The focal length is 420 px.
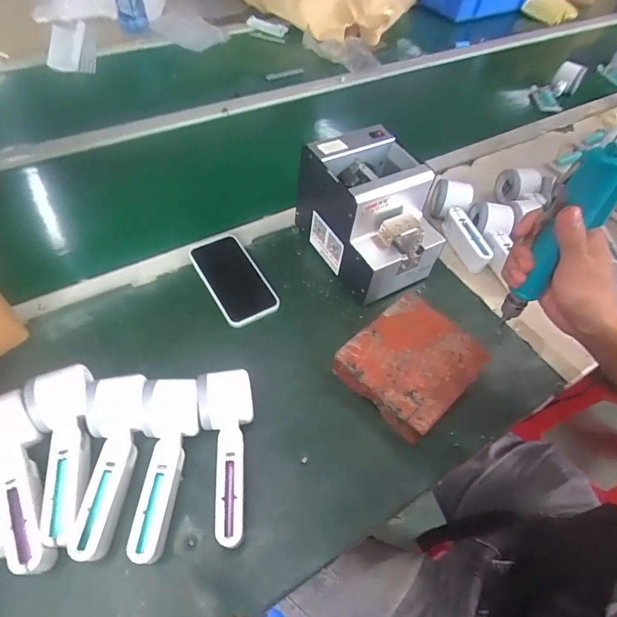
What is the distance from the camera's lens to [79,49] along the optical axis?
952 mm

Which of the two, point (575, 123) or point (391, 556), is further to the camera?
point (575, 123)

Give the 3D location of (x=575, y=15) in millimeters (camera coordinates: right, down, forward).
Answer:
(926, -1018, 1446)

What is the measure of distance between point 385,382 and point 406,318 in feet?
0.327

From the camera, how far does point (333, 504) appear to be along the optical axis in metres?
0.429

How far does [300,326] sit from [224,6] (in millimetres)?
1035

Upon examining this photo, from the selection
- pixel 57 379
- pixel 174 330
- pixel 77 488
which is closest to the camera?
pixel 77 488

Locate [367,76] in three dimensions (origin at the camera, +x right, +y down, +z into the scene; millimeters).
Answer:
(141, -559, 1001)

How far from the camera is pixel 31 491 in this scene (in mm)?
375

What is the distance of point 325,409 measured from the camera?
48.8 centimetres

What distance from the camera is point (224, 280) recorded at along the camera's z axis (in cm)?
56.4

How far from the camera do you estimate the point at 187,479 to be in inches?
16.73

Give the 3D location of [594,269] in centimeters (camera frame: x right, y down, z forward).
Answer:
(27.4, -3.8, 39.9)

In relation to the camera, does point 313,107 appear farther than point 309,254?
Yes

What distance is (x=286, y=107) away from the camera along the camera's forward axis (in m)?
0.898

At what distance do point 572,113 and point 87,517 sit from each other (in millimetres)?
1180

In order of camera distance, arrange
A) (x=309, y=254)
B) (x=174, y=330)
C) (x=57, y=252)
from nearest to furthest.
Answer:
(x=174, y=330), (x=309, y=254), (x=57, y=252)

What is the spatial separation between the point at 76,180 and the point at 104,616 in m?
0.744

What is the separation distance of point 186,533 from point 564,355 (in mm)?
507

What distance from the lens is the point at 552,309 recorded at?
452 millimetres

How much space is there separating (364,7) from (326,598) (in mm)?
1322

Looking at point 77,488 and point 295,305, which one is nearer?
point 77,488

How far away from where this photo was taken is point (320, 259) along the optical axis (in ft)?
2.022
